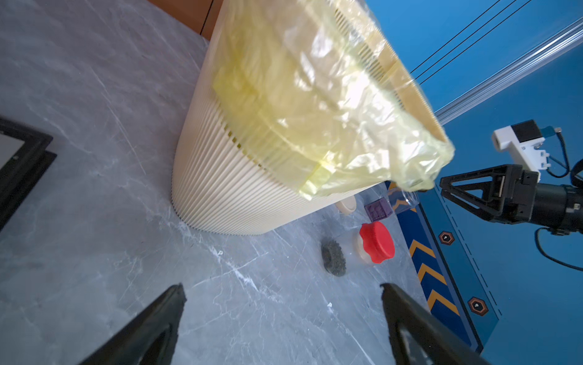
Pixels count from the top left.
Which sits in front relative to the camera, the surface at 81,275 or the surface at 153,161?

The surface at 81,275

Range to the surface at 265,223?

~30.9 centimetres

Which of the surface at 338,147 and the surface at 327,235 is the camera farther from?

The surface at 327,235

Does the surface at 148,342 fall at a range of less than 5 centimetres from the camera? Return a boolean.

False

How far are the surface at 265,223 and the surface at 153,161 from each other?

~19.6 centimetres

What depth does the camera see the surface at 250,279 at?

~33.5 centimetres

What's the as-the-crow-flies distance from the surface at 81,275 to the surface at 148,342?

~23.5 centimetres

